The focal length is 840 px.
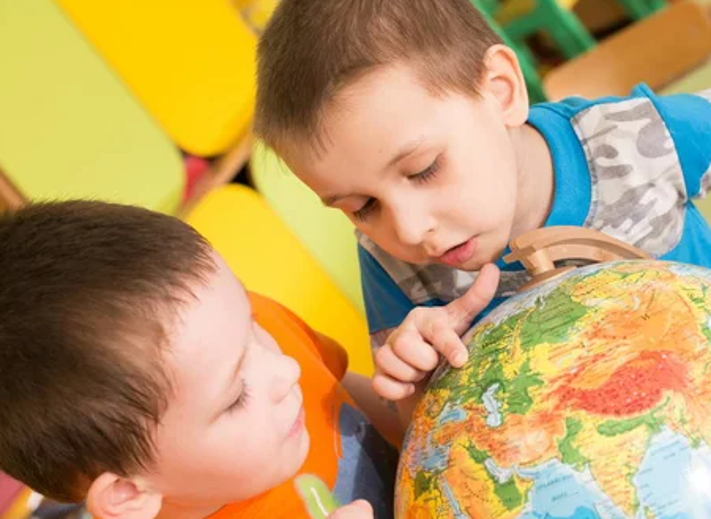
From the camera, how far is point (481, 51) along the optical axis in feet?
3.94

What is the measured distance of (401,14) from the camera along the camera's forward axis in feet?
3.67

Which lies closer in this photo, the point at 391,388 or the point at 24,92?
the point at 391,388

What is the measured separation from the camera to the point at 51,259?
2.88ft

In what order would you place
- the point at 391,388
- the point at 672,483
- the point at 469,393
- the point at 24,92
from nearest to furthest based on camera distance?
1. the point at 672,483
2. the point at 469,393
3. the point at 391,388
4. the point at 24,92

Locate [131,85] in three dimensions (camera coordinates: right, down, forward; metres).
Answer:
(-0.71, -0.55, 2.73)

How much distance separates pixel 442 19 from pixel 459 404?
589mm

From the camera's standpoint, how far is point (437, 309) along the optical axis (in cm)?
101

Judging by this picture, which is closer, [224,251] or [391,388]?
[391,388]

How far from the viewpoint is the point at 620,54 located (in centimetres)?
280

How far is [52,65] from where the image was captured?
257cm

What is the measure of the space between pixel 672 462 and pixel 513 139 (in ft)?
2.13

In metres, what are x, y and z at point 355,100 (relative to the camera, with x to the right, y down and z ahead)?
(0.00, -0.19, 1.04)

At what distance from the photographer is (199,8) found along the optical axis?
115 inches

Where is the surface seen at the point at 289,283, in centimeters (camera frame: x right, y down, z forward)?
(-22, 8, 278)

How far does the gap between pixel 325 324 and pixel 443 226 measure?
5.75 ft

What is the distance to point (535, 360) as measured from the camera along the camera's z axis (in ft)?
2.53

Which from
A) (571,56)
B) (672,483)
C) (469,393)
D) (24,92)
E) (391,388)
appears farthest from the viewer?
(571,56)

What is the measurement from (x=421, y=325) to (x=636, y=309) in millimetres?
284

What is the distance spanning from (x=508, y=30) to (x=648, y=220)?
112 inches

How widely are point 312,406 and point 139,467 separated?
1.08 ft

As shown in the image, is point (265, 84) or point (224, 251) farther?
point (224, 251)

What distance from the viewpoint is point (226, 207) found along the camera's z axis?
2678 mm
